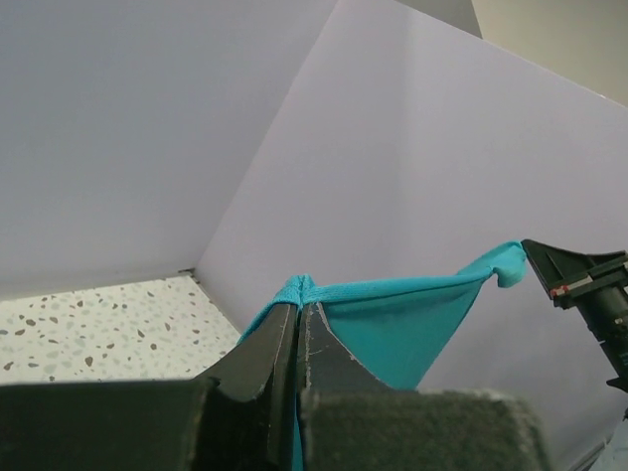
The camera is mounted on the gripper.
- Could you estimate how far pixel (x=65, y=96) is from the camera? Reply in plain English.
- It's 0.651 m away.
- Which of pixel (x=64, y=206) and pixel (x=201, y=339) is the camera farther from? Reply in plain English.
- That would be pixel (x=201, y=339).
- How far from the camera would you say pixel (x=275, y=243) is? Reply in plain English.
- Depth: 1.086 m.
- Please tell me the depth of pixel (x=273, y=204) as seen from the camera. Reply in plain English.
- The camera is 1.089 m from pixel (x=273, y=204).
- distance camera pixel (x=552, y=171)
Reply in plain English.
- Somewhere near 0.746 m.
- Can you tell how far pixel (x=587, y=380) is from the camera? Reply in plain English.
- About 0.712 m.
